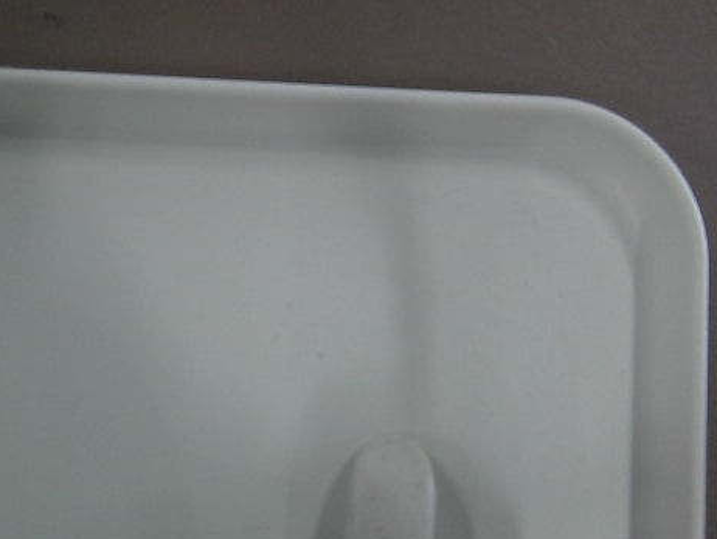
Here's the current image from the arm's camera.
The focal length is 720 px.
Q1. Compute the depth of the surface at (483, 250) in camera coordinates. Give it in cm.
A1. 16.0

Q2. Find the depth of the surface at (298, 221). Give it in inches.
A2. 6.2

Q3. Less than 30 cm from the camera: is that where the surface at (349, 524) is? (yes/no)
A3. yes

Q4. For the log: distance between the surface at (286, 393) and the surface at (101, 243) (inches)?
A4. 2.0

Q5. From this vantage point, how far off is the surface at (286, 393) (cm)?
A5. 15.3

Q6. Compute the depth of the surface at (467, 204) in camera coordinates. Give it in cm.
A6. 16.1

